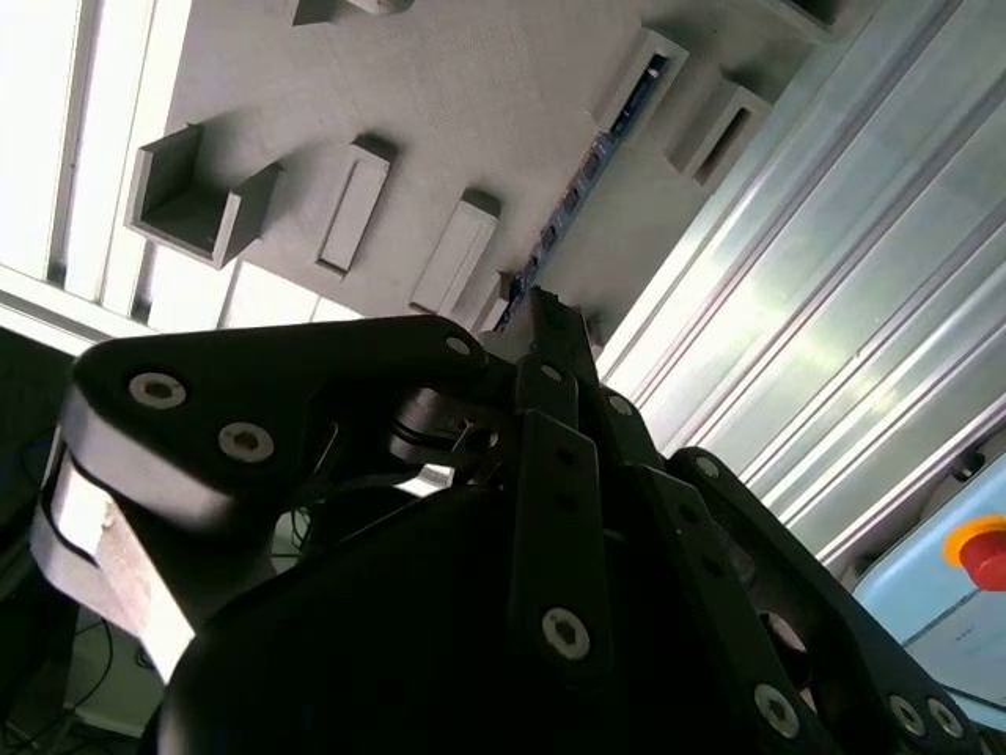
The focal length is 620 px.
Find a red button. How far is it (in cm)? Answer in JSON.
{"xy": [983, 554], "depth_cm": 29.4}
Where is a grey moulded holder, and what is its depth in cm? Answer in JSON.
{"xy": [208, 224], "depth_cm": 24.9}
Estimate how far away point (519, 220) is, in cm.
26.2
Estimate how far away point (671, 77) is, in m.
0.21
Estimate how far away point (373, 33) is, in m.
0.23
